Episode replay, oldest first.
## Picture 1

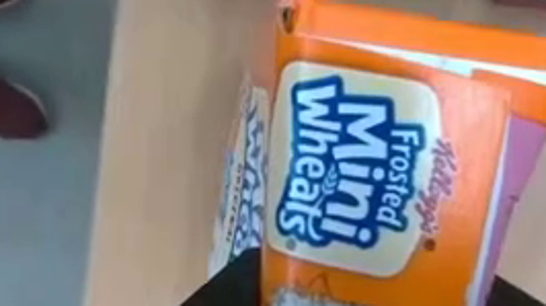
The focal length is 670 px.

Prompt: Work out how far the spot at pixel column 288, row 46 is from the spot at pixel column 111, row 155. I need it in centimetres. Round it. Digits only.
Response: 16

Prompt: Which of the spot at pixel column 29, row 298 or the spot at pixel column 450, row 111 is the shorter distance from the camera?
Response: spot at pixel column 450, row 111

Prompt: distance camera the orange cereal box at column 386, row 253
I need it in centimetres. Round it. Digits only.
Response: 7

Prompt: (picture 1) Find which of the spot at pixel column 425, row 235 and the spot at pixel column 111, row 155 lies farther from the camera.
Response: spot at pixel column 111, row 155

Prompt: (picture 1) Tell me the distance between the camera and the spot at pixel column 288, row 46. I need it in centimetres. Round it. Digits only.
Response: 7

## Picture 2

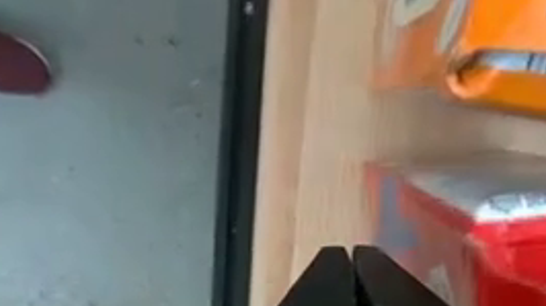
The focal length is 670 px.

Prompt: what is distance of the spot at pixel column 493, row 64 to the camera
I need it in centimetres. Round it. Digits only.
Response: 7

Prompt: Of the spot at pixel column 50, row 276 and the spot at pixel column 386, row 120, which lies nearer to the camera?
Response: spot at pixel column 386, row 120

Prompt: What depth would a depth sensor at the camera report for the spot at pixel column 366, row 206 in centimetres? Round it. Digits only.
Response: 19

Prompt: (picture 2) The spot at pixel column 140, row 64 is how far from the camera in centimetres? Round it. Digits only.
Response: 114

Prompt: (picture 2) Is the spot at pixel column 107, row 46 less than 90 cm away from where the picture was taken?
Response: No

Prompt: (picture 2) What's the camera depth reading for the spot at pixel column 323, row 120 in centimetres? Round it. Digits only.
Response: 19

